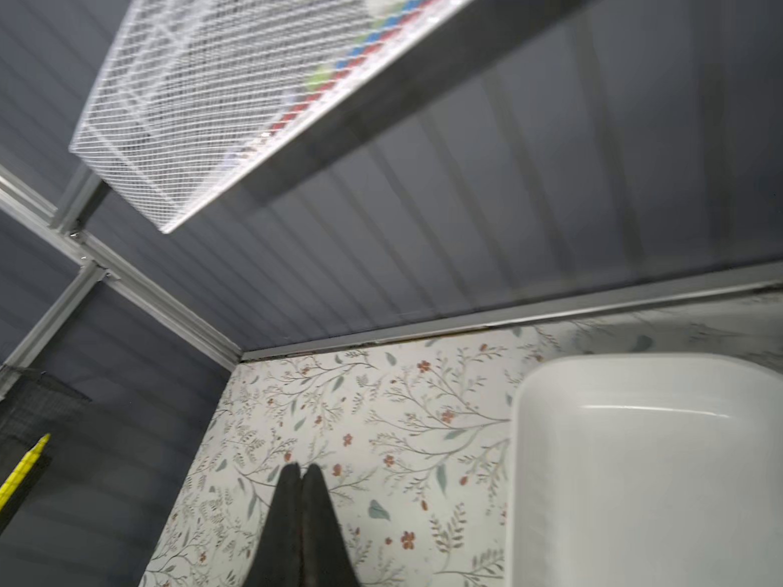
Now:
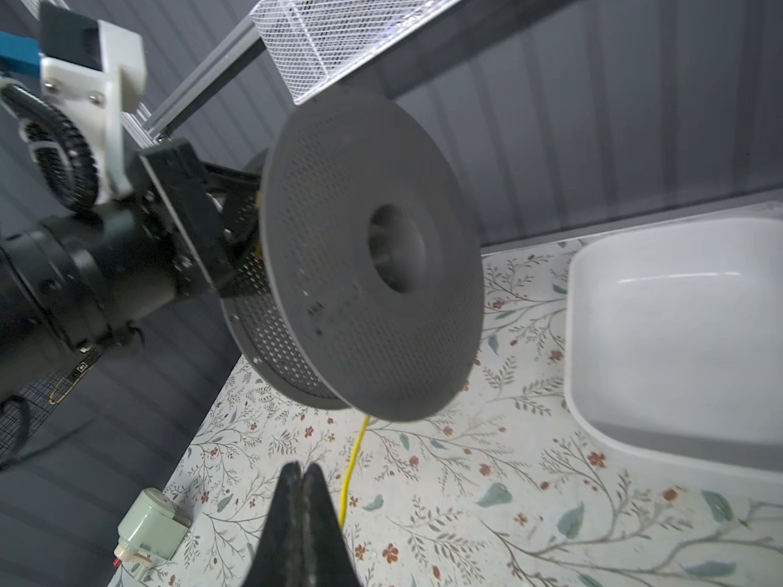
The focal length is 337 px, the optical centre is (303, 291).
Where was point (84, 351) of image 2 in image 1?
moved
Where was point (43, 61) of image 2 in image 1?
out of view
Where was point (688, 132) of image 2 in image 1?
[646, 208]
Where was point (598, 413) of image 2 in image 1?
out of view
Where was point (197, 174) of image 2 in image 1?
moved
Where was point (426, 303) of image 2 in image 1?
out of view
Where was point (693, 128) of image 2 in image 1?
[651, 204]
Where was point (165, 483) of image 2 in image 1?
out of view
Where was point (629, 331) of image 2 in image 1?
[594, 489]
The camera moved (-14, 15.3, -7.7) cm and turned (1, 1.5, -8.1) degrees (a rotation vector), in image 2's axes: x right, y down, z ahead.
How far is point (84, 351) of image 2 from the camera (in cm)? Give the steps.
Same point in image 1: it moved, so can't triangulate
Estimated depth ≈ 15.0 cm
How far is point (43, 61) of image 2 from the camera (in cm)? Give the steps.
Same point in image 1: out of view, so can't triangulate
Estimated depth ≈ 15.2 cm
